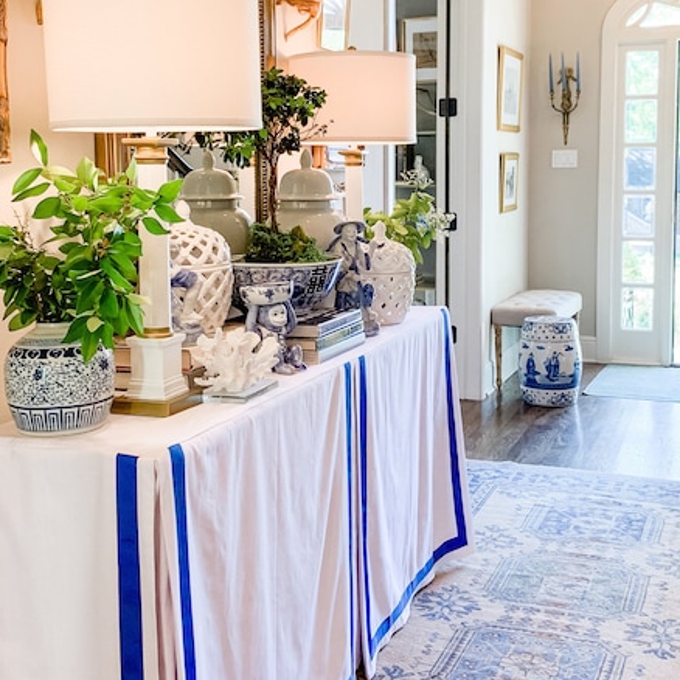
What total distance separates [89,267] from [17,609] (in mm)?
564

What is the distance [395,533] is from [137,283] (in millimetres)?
1171

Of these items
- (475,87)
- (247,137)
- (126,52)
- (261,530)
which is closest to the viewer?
(126,52)

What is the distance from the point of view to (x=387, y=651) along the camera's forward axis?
8.79 ft

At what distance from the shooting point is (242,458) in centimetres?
181

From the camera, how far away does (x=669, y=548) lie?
11.0 ft

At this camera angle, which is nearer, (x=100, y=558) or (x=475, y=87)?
(x=100, y=558)

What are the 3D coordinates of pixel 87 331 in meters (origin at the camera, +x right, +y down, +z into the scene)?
(-0.39, -0.01, 1.59)

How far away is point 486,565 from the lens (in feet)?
10.6

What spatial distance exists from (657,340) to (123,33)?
537 cm

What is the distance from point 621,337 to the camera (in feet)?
21.4

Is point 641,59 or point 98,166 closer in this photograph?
point 98,166

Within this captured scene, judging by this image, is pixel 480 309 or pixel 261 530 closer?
pixel 261 530

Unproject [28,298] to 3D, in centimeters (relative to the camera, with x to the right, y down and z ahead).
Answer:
(-49, -6, 163)

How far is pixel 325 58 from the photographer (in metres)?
2.78

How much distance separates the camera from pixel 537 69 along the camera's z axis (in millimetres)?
6435

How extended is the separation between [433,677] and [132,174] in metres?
1.49

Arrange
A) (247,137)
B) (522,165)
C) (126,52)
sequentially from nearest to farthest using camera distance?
1. (126,52)
2. (247,137)
3. (522,165)

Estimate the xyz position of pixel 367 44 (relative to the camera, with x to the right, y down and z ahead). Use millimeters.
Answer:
(98, -1067, 3687)

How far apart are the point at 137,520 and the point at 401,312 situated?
4.45ft

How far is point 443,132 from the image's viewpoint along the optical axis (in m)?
5.54

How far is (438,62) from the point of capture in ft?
18.2

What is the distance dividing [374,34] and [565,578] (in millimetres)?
2004
